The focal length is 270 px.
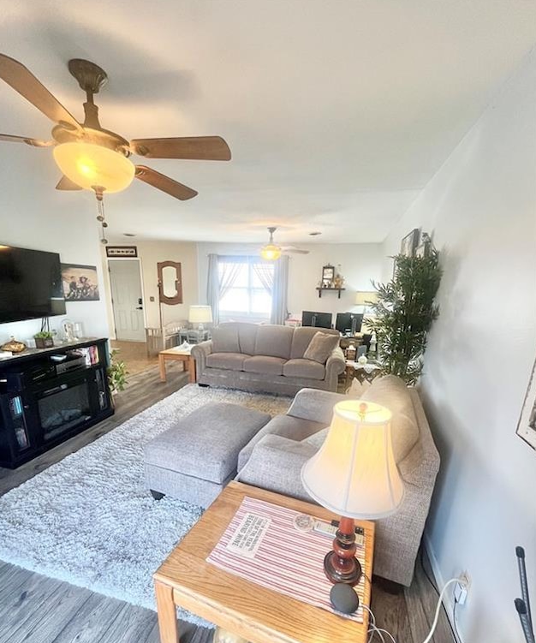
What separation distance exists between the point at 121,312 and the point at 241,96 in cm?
637

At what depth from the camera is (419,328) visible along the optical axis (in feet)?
6.49

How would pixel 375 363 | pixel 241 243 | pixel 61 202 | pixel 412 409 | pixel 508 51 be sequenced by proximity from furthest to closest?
1. pixel 241 243
2. pixel 61 202
3. pixel 375 363
4. pixel 412 409
5. pixel 508 51

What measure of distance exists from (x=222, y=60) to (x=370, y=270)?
17.3 ft

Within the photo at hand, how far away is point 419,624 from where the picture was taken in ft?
4.01

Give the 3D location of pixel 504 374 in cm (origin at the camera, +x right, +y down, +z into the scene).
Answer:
(89, 20, 102)

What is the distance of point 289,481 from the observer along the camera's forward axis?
4.21ft

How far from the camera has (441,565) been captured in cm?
138

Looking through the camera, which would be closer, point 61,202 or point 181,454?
point 181,454

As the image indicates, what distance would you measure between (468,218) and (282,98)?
114 cm

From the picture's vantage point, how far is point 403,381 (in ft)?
6.59

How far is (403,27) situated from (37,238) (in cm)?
322

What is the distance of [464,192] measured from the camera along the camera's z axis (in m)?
1.56

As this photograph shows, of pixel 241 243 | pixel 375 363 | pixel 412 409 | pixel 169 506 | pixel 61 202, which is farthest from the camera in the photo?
pixel 241 243

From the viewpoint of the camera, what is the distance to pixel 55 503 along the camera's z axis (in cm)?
184

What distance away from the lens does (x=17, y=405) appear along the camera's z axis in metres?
2.24

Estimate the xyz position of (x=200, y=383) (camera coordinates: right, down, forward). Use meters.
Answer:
(-0.99, 0.91, 3.99)

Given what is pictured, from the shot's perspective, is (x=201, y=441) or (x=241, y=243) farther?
(x=241, y=243)

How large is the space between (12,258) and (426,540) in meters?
3.72

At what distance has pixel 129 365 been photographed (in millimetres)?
4933

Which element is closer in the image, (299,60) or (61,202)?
(299,60)

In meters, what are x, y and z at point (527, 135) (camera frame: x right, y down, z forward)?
(0.96, -0.69, 1.02)

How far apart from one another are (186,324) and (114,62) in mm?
5518
